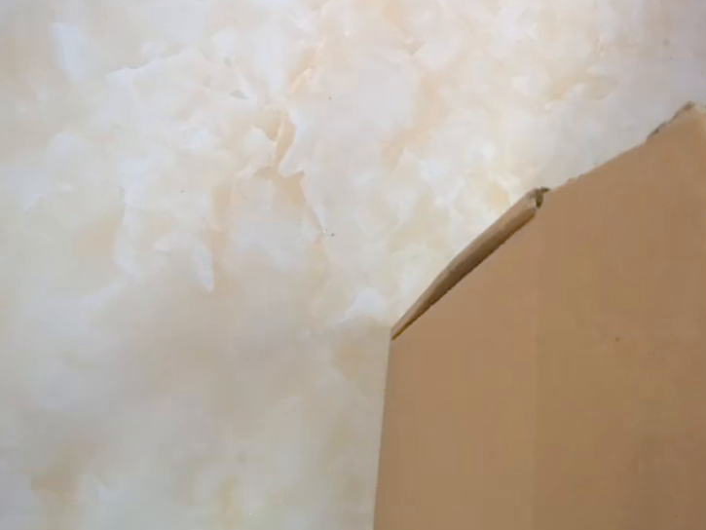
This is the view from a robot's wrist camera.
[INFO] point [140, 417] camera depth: 27.3cm
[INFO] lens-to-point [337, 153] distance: 31.6cm
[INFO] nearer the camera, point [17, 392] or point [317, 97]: Point [17, 392]
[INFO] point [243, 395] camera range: 28.0cm
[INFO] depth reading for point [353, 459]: 27.8cm
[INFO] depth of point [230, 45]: 32.2cm
